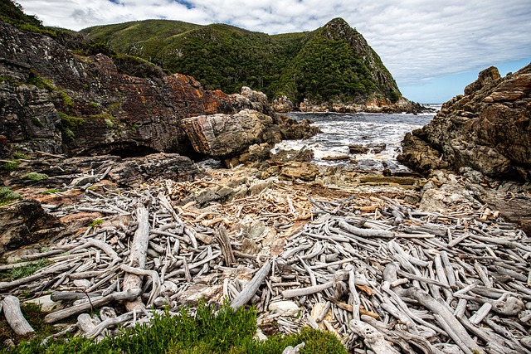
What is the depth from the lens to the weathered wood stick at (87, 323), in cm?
320.8
